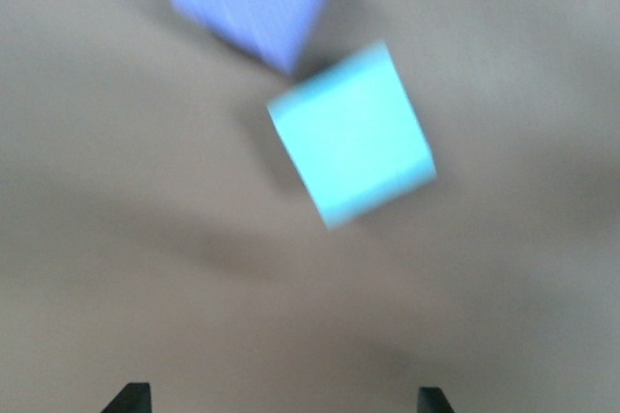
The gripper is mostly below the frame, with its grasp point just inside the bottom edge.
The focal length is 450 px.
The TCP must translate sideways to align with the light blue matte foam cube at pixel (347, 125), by 0.03 m right.
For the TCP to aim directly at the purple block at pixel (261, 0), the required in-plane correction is 0.01 m left and 0.16 m up.
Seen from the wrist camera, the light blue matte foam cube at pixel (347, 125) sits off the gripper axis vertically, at 0.11 m up.
